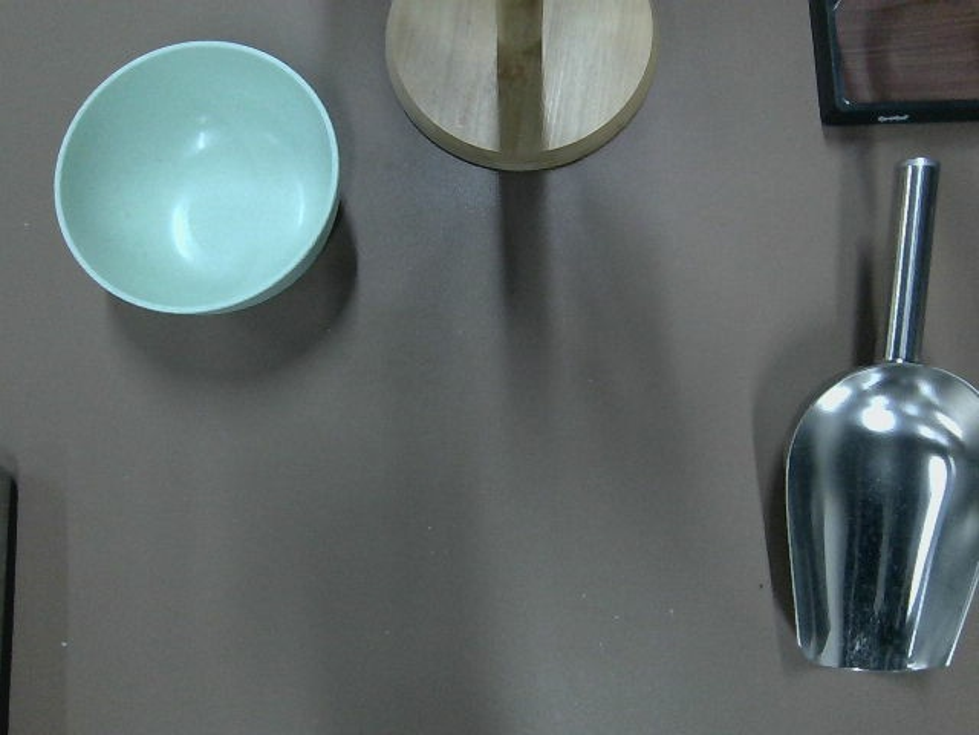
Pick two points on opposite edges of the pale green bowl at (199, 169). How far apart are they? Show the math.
Actual size ≈ 13.2 cm
Edges: (55, 177), (337, 177)
Size in pixels = 337 − 55 = 282 px
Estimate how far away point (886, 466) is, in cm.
31.9
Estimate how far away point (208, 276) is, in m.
0.37
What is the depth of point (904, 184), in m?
0.32
